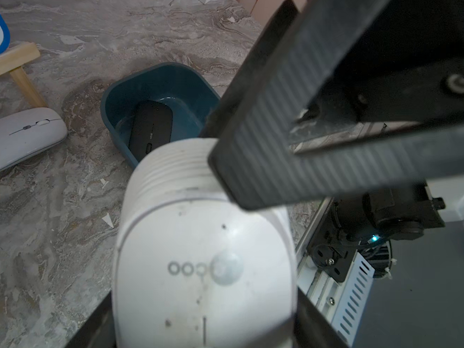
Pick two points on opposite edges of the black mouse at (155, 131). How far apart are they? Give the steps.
True size ≈ 5.7 cm
Endpoints: (131, 128), (171, 134)
Size in the image = √((171 − 131)² + (134 − 128)²) = 40 px
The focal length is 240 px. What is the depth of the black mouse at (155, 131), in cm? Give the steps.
Depth = focal length × true size / size in the image = 240 × 5.7 / 40 = 34.2 cm
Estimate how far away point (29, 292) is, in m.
0.25
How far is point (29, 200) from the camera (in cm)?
28.1
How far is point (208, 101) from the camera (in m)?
0.38
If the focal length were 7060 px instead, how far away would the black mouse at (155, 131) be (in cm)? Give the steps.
Depth = focal length × true size / size in the image = 7060 × 5.7 / 40 = 1006.0 cm
